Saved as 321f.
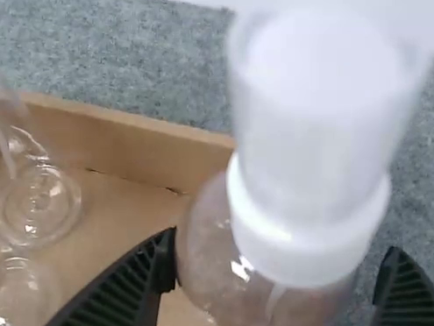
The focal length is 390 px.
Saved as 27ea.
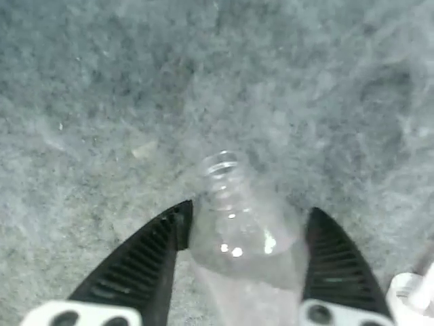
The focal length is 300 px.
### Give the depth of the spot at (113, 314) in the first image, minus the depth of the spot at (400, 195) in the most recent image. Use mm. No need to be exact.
-36 millimetres.

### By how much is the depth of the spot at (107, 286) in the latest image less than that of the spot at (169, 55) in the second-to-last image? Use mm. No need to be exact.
144 millimetres.

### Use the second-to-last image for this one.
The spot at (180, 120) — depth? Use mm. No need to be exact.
About 205 millimetres.

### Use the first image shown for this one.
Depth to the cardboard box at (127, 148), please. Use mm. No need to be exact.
About 167 millimetres.

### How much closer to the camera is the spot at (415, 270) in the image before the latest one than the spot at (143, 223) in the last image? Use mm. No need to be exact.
29 millimetres.

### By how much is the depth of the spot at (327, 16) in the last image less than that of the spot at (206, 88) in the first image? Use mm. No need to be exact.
116 millimetres.

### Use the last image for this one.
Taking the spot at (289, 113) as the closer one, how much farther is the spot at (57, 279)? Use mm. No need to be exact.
About 37 millimetres.

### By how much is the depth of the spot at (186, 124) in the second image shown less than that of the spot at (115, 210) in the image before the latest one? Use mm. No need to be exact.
64 millimetres.

